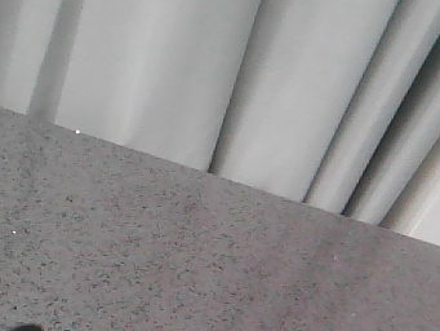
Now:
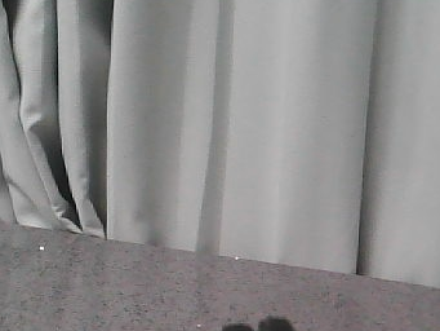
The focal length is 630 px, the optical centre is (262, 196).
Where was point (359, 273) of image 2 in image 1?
[212, 171]
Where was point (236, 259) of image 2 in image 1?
[77, 133]
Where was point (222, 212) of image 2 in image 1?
[67, 74]
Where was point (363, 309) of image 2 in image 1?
[212, 217]
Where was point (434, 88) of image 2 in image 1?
out of view
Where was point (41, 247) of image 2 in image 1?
out of view
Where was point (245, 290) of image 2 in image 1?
[86, 176]
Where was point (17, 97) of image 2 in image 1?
out of view
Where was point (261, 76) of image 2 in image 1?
out of view
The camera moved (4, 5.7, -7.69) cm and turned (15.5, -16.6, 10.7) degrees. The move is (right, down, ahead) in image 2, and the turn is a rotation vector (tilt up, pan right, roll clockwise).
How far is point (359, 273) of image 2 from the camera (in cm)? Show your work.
Match in image 1: (212, 171)
Lens distortion: small
With the camera's turn undone = (212, 171) rotated by (-15.5, 16.6, -10.7) degrees = (411, 338)
Parallax in y = 338 - 273 = 65 px
Pixels from centre = 338 - 196 = 142 px
Depth = (focal length * move down - pixels from centre * move ahead) / parallax = (630 * 5.7 - 142 * (-7.69)) / 65 = (3591 - (-1091.98)) / 65 = 4682.98 / 65 = 72.0 cm
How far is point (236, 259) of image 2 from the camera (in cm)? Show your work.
Match in image 1: (77, 133)
Lens distortion: small
With the camera's turn undone = (77, 133) rotated by (-15.5, 16.6, -10.7) degrees = (271, 322)
Parallax in y = 322 - 259 = 63 px
Pixels from centre = 322 - 196 = 126 px
Depth = (focal length * move down - pixels from centre * move ahead) / parallax = (630 * 5.7 - 126 * (-7.69)) / 63 = (3591 - (-968.94)) / 63 = 4559.94 / 63 = 72.4 cm
